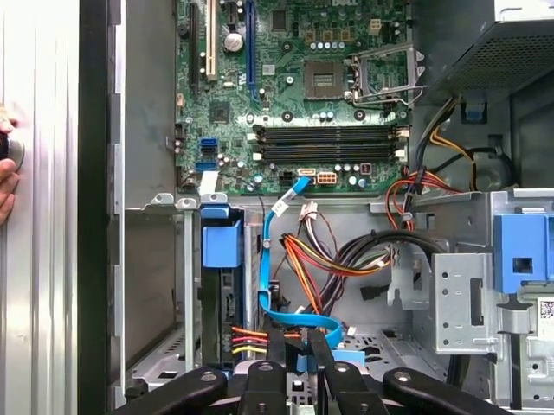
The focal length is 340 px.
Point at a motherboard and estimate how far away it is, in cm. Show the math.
Location: (293, 86)
Edges: (177, 97), (409, 97)
Apparent span = 409 − 177 = 232 px
Physical span ≈ 23.9 cm
Distance = focal length × physical span ÷ apparent span = 340 × 23.9 ÷ 232 = 35.0 cm
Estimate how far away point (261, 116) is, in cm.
36.0
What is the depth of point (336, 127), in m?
0.35
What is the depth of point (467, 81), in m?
0.30
